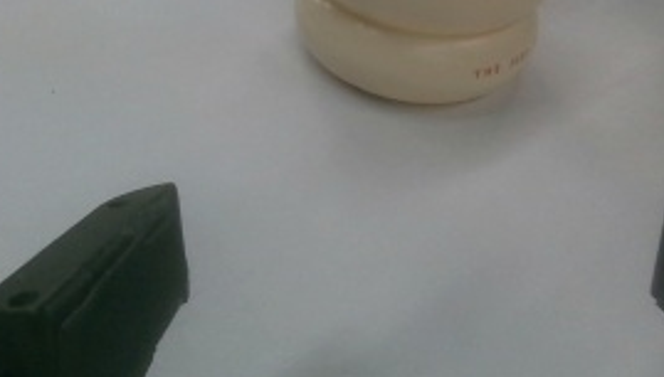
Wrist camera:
<question>Need depth of the point at (x=90, y=80) from the camera.
[A] 21.2 centimetres
[B] 10.6 centimetres</question>
<answer>[A] 21.2 centimetres</answer>
<question>Need depth of the point at (x=645, y=314) from the camera.
[A] 6.6 centimetres
[B] 10.2 centimetres
[C] 15.6 centimetres</question>
<answer>[C] 15.6 centimetres</answer>
<question>Need depth of the point at (x=90, y=259) from the camera.
[A] 25.6 centimetres
[B] 7.0 centimetres
[C] 13.4 centimetres</question>
<answer>[B] 7.0 centimetres</answer>
<question>Need depth of the point at (x=662, y=89) from the camera.
[A] 23.2 centimetres
[B] 79.7 centimetres
[C] 43.0 centimetres
[D] 147.8 centimetres</question>
<answer>[A] 23.2 centimetres</answer>
<question>Need depth of the point at (x=524, y=45) from the camera.
[A] 20.4 centimetres
[B] 11.0 centimetres</question>
<answer>[A] 20.4 centimetres</answer>
<question>Need depth of the point at (x=139, y=326) from the camera.
[A] 7.7 centimetres
[B] 4.1 centimetres
[C] 2.2 centimetres
[D] 1.2 centimetres</question>
<answer>[A] 7.7 centimetres</answer>
<question>More than 20 centimetres between the camera and the point at (x=415, y=235)?
[A] No
[B] Yes</question>
<answer>[A] No</answer>
